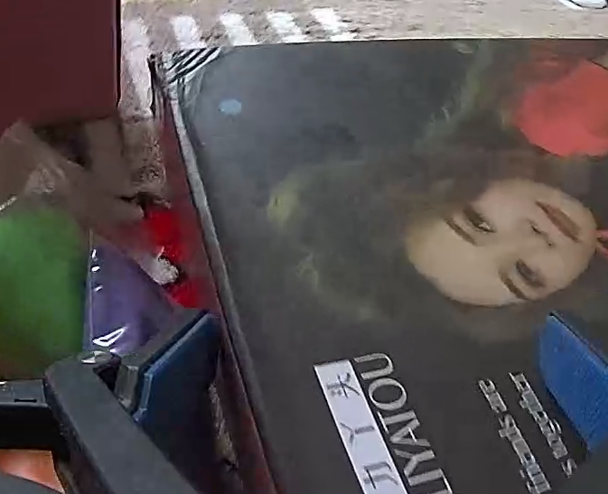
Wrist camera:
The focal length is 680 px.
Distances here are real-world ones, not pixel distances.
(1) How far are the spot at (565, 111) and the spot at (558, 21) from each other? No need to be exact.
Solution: 160 mm
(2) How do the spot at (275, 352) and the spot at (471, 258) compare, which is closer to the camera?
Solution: the spot at (275, 352)
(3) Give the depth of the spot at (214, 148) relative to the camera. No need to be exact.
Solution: 189 mm
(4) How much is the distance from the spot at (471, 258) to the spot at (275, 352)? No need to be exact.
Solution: 60 mm
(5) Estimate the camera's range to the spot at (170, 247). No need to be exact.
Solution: 197 mm
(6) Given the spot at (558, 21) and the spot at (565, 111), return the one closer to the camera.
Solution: the spot at (565, 111)
